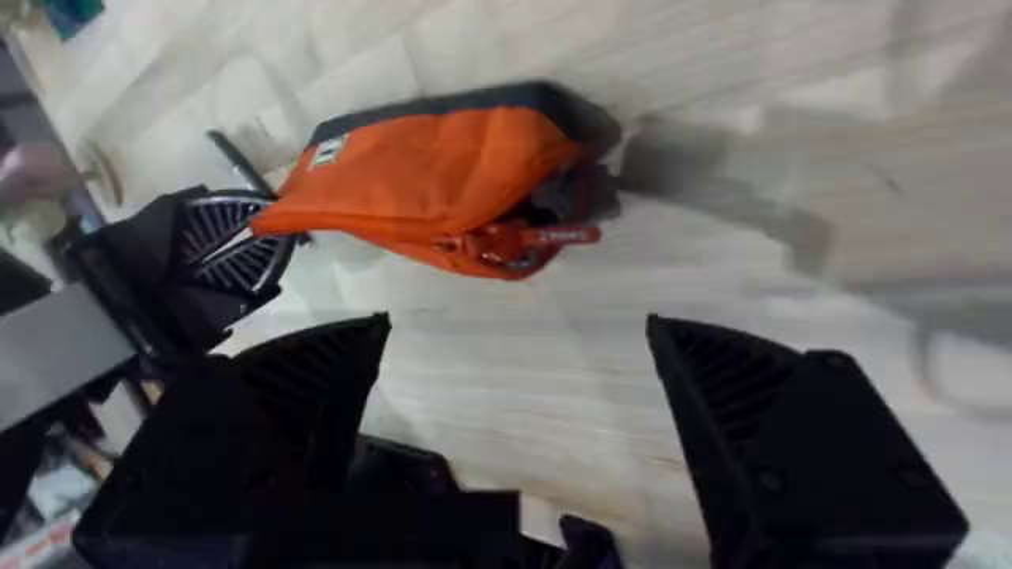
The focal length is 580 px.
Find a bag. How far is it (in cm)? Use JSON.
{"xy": [448, 176], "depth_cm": 27.3}
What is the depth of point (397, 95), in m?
0.367
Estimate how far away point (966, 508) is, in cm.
25.6
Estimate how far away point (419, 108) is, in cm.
34.3
